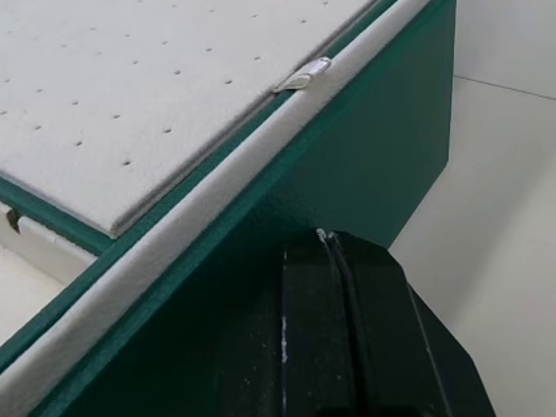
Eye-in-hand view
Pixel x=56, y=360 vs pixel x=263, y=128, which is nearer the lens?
Pixel x=56, y=360.
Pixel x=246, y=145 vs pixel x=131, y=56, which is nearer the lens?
Pixel x=246, y=145.
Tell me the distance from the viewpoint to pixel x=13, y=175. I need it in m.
0.098m.
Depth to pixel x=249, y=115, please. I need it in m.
0.098m.
